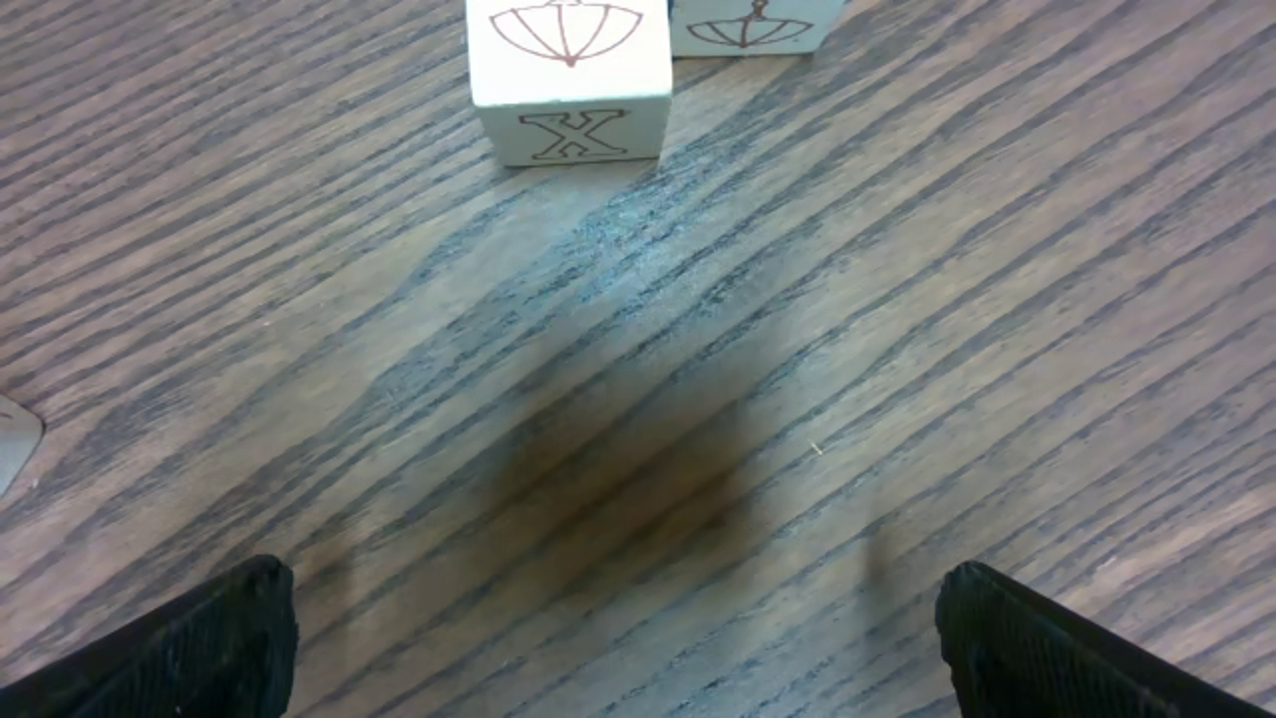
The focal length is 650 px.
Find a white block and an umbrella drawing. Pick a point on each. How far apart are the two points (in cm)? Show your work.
White block: pixel (569, 56), depth ≈ 9.4 cm
Umbrella drawing: pixel (742, 32), depth ≈ 11.5 cm
Gap in the image plane ≈ 3.2 cm
Depth gap = 11.5 - 9.4 = 2.1 cm
Total distance = √(gap in the image plane² + depth gap²) = √(3.2² + 2.1²) = 3.8 cm
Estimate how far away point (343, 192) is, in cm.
12.2
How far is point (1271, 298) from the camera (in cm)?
12.7
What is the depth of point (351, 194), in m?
0.12
